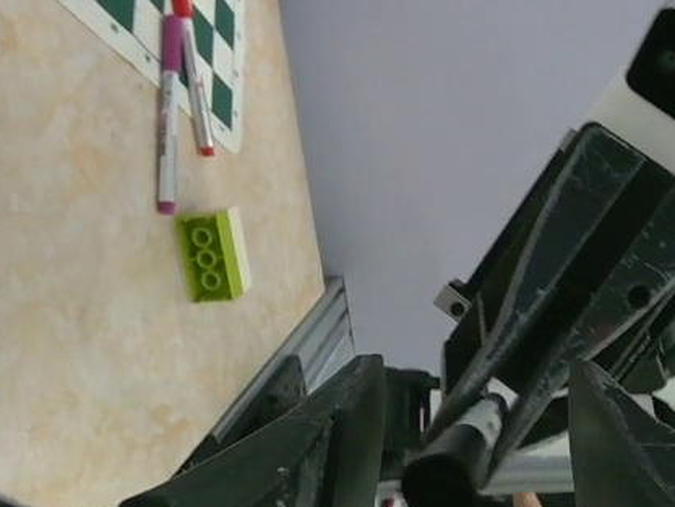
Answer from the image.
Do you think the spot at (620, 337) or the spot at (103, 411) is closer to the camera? the spot at (620, 337)
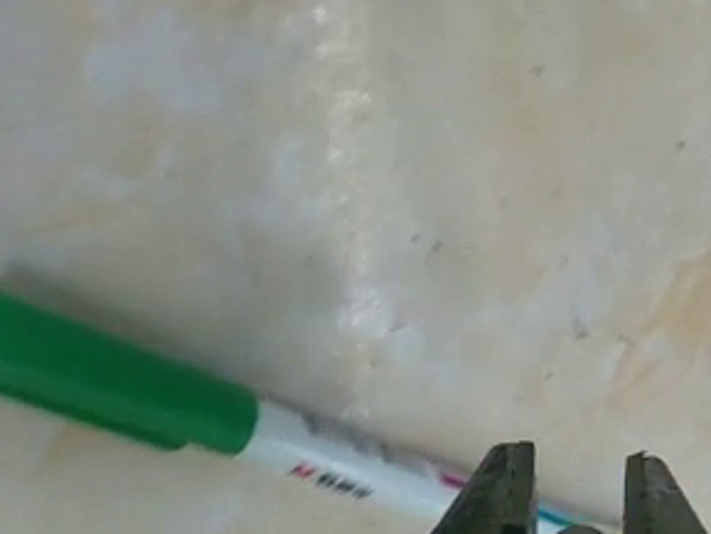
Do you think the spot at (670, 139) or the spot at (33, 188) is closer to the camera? the spot at (33, 188)
